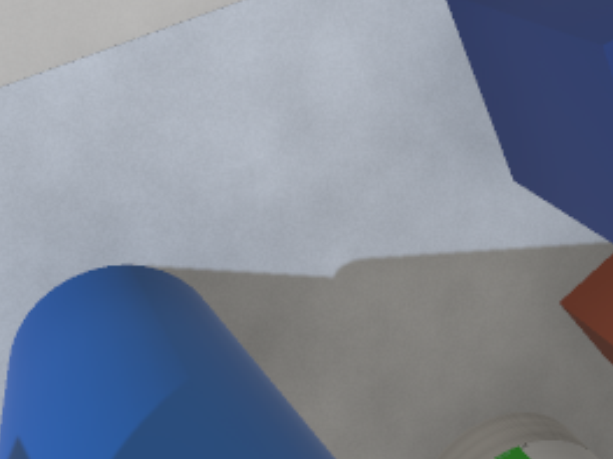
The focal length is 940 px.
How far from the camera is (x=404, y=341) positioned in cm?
28.6

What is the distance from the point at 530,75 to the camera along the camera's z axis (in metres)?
0.227

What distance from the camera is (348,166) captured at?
257 mm

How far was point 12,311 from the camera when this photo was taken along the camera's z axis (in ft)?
0.790

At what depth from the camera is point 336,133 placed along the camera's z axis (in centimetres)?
25.2

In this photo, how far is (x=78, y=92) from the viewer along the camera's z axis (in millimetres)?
224

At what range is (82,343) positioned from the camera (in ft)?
0.671
